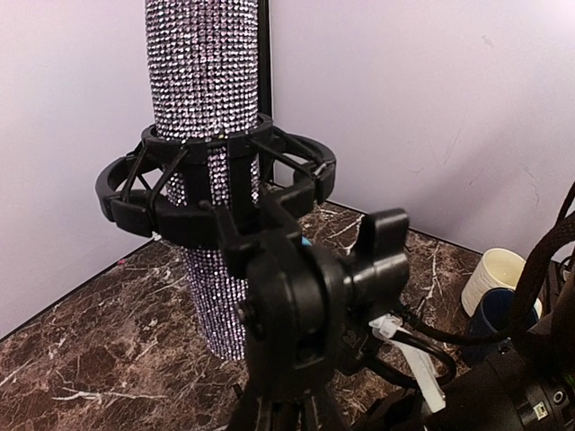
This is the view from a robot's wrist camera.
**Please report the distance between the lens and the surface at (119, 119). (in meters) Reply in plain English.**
The distance between the lens and the surface at (119, 119) is 0.475 meters.

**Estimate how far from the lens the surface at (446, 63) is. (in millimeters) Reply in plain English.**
The surface at (446, 63) has a depth from the camera of 470 millimeters.

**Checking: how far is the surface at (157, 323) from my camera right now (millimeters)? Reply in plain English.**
The surface at (157, 323) is at a depth of 410 millimeters.

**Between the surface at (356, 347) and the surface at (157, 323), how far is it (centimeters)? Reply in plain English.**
The vector from the surface at (157, 323) to the surface at (356, 347) has a length of 36.2 centimeters.

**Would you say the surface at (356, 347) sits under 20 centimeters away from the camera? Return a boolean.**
true

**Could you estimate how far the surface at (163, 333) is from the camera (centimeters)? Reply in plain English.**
In camera coordinates, the surface at (163, 333) has a depth of 39.5 centimeters.

